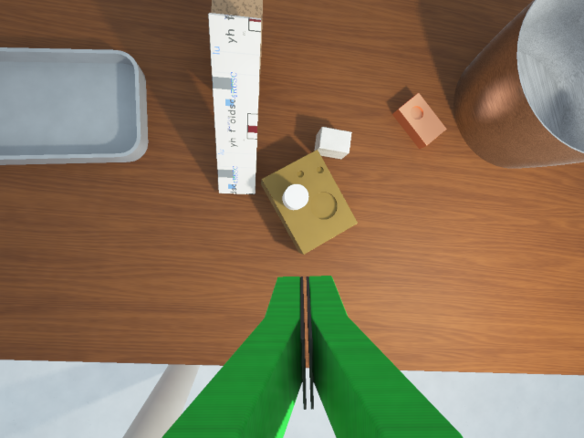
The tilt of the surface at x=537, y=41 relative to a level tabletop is 82°.
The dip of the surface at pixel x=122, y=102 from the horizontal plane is 0°.
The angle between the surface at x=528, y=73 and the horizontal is 0°.
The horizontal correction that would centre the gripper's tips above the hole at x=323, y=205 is 11.1 centimeters.
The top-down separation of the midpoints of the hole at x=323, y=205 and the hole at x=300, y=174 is 6.0 centimeters.
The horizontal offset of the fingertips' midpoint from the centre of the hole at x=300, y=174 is 12.5 centimeters.
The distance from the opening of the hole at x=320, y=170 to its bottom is 0.4 centimeters.
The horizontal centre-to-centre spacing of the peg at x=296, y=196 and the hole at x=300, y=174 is 3.9 centimeters.
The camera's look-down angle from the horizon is 82°.
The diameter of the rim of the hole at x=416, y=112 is 2.4 centimeters.
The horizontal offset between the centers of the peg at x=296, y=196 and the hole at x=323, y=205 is 4.7 centimeters.
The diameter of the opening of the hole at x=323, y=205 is 4.2 centimeters.
